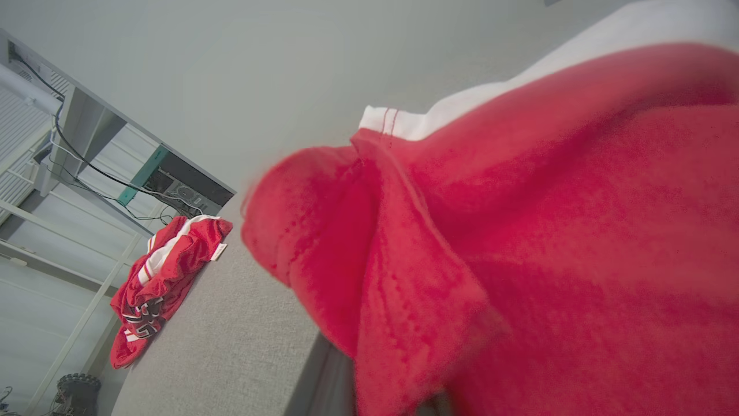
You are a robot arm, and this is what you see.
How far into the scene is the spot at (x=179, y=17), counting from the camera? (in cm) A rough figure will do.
53 cm, roughly.
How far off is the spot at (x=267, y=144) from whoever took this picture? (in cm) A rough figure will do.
Roughly 77 cm.
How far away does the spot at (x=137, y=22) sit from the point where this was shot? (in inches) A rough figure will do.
Around 22 in.
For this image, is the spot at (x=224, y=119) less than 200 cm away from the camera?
yes
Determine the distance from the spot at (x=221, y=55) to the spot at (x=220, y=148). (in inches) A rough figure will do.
It's about 11 in.
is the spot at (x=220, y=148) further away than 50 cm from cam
yes
